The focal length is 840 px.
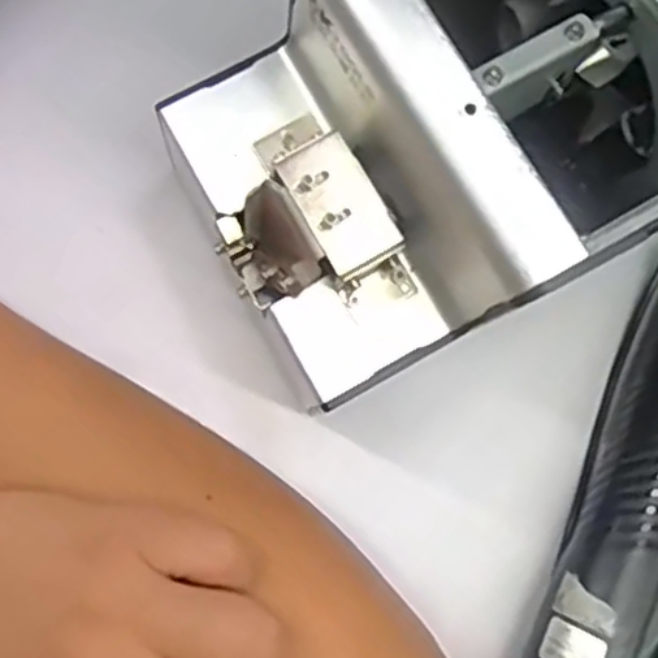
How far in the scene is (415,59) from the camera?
0.780 ft

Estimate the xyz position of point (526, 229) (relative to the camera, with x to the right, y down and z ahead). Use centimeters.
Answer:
(5.4, -2.8, 23.5)

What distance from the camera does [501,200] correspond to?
23.6 centimetres

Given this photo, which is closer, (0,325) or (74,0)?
(0,325)

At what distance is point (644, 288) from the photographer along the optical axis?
37.9 cm

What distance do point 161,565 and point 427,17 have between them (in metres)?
0.179

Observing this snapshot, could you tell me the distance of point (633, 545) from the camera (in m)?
0.339

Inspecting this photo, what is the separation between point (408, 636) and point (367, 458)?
0.275ft

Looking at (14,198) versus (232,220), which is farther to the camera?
(14,198)

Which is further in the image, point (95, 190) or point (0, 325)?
point (95, 190)

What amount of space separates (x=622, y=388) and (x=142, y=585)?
22.0cm

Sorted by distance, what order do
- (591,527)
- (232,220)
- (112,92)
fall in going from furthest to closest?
(112,92) > (591,527) > (232,220)

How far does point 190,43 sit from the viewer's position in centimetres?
39.0

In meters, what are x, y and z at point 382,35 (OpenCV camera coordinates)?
(0.016, -0.085, 0.238)

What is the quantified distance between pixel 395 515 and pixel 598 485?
0.082 meters

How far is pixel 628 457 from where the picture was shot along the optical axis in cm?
34.9

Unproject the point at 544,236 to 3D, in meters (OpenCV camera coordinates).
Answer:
(0.059, -0.026, 0.234)

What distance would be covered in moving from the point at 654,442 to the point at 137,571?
0.210 metres

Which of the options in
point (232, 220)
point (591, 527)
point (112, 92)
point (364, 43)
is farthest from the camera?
point (112, 92)

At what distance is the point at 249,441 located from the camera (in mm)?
366

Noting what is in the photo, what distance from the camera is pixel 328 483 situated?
0.367 m

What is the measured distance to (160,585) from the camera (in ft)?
0.825

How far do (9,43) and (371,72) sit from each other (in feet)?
0.717
